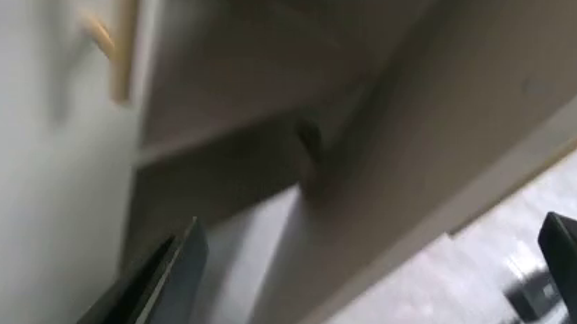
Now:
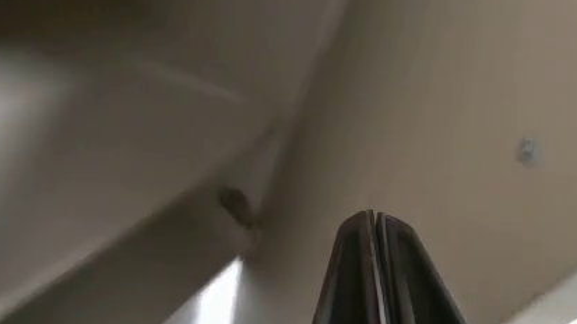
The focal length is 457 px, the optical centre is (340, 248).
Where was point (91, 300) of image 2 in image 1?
[181, 186]
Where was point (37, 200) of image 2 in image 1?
[187, 86]
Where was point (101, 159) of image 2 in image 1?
[232, 68]
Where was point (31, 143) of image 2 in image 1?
[187, 44]
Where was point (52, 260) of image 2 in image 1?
[193, 131]
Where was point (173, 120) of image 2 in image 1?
[287, 52]
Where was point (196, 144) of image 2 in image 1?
[301, 74]
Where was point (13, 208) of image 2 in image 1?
[171, 88]
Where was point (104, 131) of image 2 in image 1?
[237, 48]
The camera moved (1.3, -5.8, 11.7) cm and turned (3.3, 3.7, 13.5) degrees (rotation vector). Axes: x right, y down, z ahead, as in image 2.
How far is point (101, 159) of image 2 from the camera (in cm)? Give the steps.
In image 1: (232, 68)
Lens distortion: small
Corrected for the turn = (232, 68) rotated by (-3.3, -3.7, -13.5) degrees = (167, 128)
Parallax in x = 167 − 101 = 66 px
Pixels from centre = 167 − 340 = -173 px
Depth = (focal length × move right − pixels from centre × move ahead) / parallax = (457 × 1.3 − (-173) × 11.7) / 66 = (594.1 − (-2024.1)) / 66 = 2618.2 / 66 = 39.7 cm
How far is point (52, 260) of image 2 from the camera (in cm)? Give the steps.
In image 1: (193, 131)
Lens distortion: small
Corrected for the turn = (193, 131) rotated by (-3.3, -3.7, -13.5) degrees = (141, 197)
Parallax in x = 141 − 52 = 89 px
Pixels from centre = 141 − 340 = -199 px
Depth = (focal length × move right − pixels from centre × move ahead) / parallax = (457 × 1.3 − (-199) × 11.7) / 89 = (594.1 − (-2328.3)) / 89 = 2922.4 / 89 = 32.8 cm
